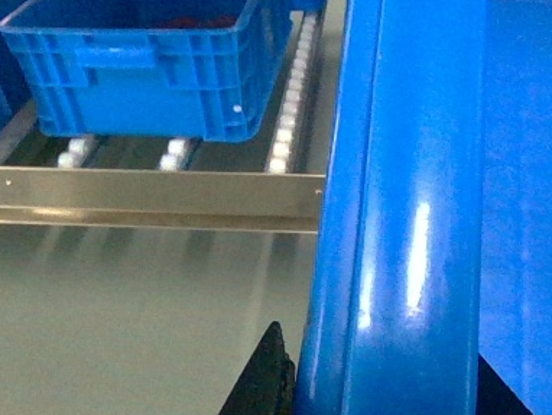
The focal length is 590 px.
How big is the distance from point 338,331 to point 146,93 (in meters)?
0.722

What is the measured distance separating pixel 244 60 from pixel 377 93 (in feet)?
2.222

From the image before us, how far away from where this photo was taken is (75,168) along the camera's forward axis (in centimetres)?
74.0

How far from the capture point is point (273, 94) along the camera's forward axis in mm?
947

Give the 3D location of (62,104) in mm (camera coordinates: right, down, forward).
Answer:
(-283, -137, 791)

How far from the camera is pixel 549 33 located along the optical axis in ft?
0.847

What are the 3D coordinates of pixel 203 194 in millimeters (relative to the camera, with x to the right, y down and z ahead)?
(-90, -17, 732)

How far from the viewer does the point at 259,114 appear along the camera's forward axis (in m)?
0.814

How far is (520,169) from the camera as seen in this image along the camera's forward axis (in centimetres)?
24.1

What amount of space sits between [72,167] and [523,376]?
70.2 centimetres

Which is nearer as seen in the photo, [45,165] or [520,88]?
[520,88]

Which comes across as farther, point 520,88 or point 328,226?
point 520,88

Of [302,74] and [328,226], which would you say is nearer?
[328,226]

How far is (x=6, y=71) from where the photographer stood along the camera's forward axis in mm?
837

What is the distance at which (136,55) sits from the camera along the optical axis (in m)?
0.706

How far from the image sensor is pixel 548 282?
0.736 feet

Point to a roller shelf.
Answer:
(96, 198)

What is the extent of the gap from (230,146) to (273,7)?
0.743 ft
